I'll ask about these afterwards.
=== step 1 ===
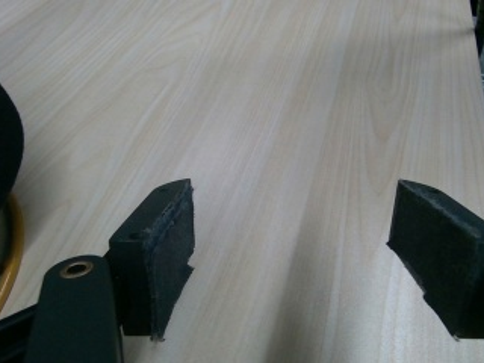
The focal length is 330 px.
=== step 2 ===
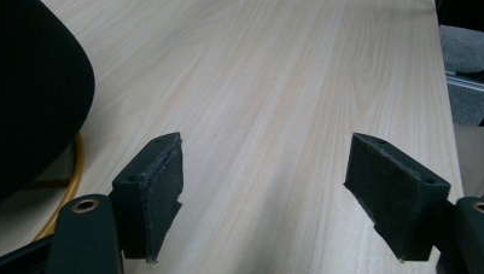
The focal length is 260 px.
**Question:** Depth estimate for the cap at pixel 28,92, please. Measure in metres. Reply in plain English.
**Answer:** It's about 0.125 m away.

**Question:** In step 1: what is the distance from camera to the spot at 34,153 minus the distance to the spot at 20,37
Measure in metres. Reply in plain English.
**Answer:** Roughly -0.083 m.

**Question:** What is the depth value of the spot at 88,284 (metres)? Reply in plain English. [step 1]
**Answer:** About 0.064 m from the camera.

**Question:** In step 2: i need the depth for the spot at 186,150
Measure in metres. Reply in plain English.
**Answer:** It's roughly 0.191 m from the lens.

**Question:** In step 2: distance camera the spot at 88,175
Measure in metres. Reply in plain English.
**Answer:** Its depth is about 0.178 m.

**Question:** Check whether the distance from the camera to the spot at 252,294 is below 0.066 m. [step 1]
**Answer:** no

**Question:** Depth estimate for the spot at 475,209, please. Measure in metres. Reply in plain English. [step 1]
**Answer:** 0.175 m from the camera.

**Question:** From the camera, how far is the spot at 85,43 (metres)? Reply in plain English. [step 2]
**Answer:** It's 0.269 m away.

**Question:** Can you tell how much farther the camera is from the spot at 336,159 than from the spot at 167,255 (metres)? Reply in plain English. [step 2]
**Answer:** About 0.039 m further away.

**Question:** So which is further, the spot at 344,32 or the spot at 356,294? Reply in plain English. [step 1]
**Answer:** The farther one is the spot at 344,32.

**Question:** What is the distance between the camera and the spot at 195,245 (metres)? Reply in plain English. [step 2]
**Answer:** The depth is 0.151 m.

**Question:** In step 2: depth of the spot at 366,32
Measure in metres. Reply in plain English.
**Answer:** Somewhere near 0.283 m.

